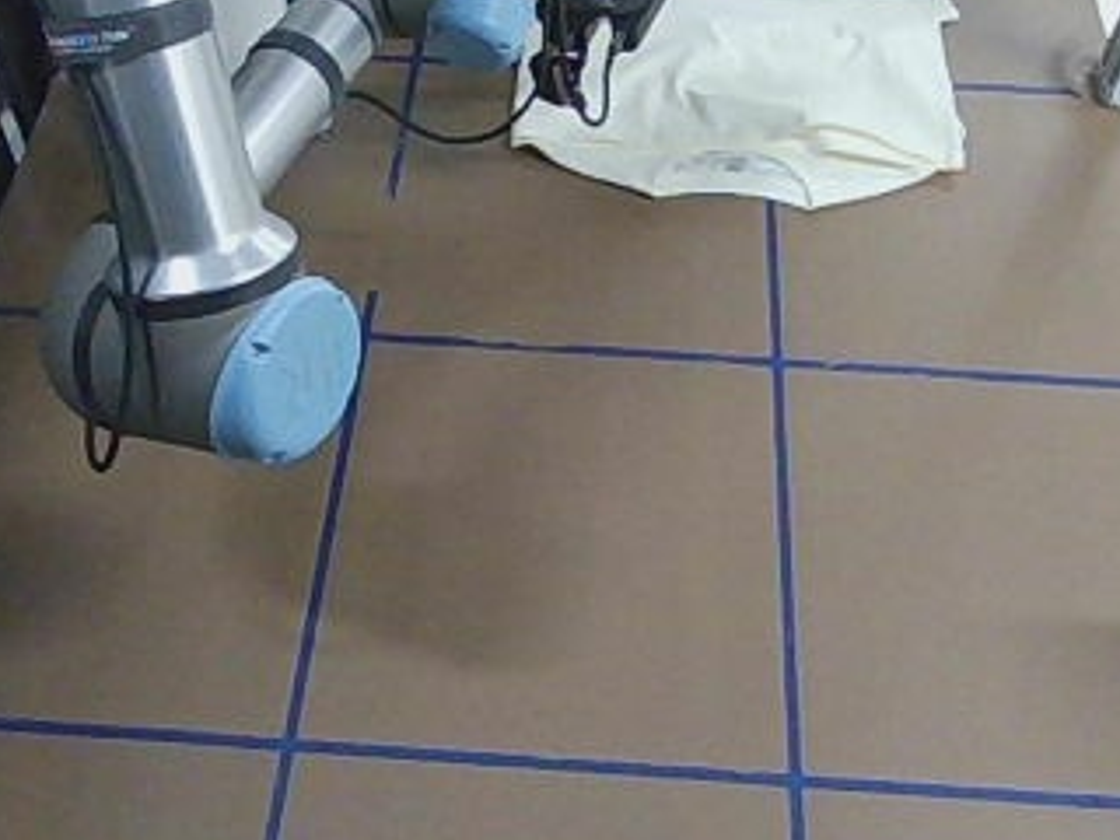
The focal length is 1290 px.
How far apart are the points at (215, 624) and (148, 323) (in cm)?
40.4
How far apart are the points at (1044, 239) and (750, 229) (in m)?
0.301
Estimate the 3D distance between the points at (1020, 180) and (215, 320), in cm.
95.8
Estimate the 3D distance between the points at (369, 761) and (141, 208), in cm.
49.5
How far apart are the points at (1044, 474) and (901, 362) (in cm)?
16.5
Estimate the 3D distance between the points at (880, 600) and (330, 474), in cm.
49.1
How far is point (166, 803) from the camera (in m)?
0.996
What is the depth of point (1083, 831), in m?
0.983
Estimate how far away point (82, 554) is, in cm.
111.8
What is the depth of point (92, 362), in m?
0.803
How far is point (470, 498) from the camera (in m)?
1.148
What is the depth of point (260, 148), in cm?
96.5
